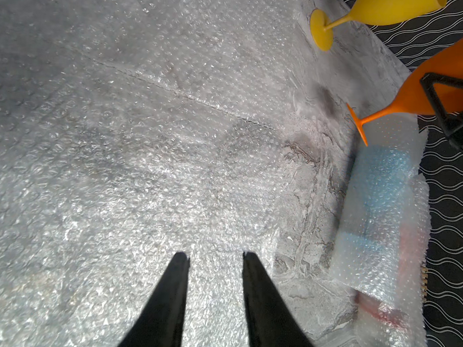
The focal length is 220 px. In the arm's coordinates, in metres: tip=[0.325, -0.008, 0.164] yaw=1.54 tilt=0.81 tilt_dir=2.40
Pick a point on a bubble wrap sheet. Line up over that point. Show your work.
Bubble wrap sheet: pixel (125, 121)
Spot straight below the gripper: (131, 212)
Error right in the picture ≈ -0.010 m
Error up in the picture ≈ 0.085 m
Picture right, in the arm's axes = (cos(yaw), sin(yaw)) = (cos(1.54), sin(1.54)) = (0.031, 1.000)
Picture up, in the arm's axes = (-sin(yaw), cos(yaw)) = (-1.000, 0.031)
Move = error right · picture right + error up · picture up = -0.010 · (0.031, 1.000) + 0.085 · (-1.000, 0.031) = (-0.085, -0.007) m
New position = tip + move = (0.325, -0.008) + (-0.085, -0.007) = (0.240, -0.015) m
Length of the move = √((-0.085)² + (-0.007)²) = 0.085 m
Lined up already (within 0.02 m)? 0.085 ≥ 0.02, so no
